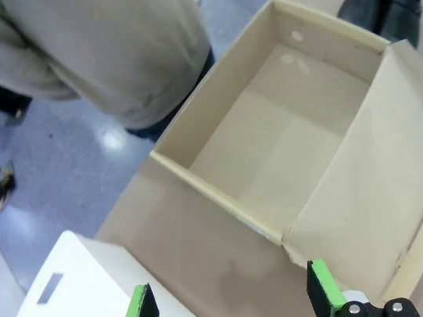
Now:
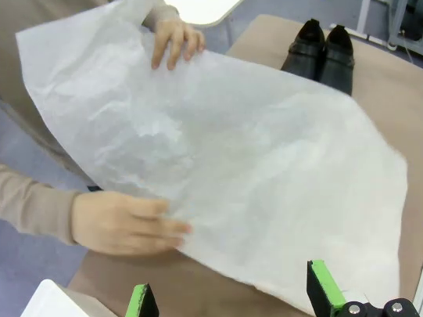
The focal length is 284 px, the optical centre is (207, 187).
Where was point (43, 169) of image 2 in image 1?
[88, 108]
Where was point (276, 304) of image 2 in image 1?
hidden
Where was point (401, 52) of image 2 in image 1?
out of view
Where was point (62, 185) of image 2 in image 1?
[107, 123]
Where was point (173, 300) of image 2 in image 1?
[206, 256]
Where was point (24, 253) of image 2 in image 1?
[67, 191]
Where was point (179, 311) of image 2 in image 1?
[210, 269]
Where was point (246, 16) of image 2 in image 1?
out of view
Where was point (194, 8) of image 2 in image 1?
out of view
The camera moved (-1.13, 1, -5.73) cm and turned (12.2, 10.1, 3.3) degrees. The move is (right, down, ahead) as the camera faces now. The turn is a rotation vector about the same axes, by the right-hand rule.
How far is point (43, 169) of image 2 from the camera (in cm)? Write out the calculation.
Same point in image 1: (88, 108)
Lens distortion: too large to triangulate
Estimated depth ≈ 185.8 cm
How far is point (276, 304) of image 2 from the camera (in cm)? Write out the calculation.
Same point in image 1: hidden, so can't triangulate
Estimated depth ≈ 44.1 cm
